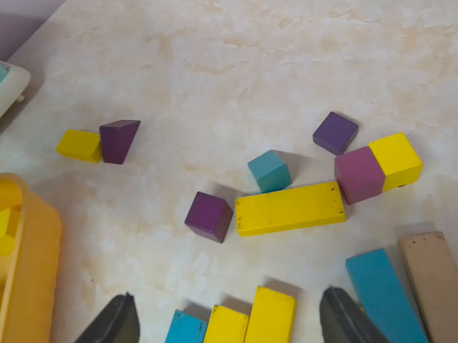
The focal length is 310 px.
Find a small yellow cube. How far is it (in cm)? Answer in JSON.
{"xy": [395, 158], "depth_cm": 24.5}
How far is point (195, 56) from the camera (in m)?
0.422
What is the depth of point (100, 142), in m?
0.367
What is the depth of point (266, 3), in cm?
44.0
